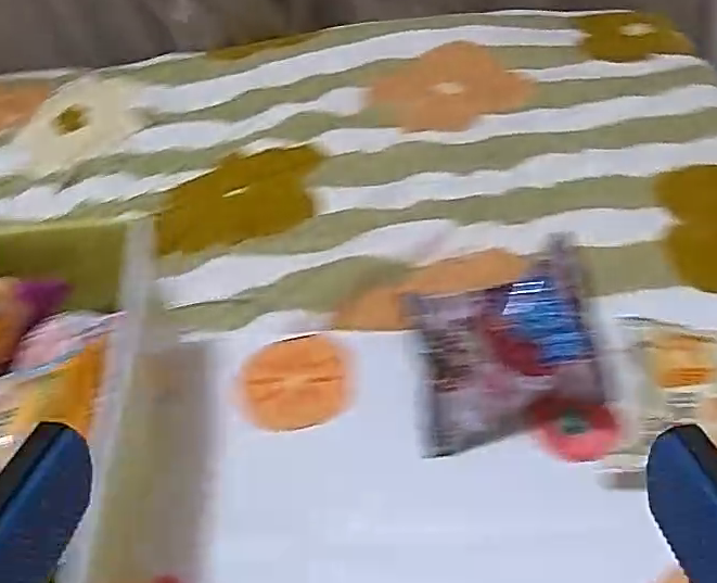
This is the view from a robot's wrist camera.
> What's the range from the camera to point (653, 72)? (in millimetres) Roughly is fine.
1039 mm
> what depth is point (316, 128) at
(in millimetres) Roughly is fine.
1047 mm
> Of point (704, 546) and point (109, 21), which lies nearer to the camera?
Point (704, 546)
